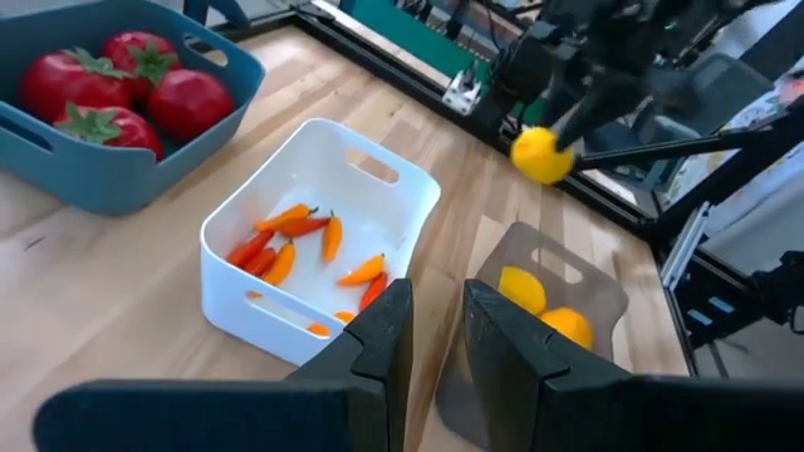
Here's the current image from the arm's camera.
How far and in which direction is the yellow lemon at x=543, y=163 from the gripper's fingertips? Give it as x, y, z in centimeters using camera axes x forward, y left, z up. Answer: (28.7, -12.5, 8.3)
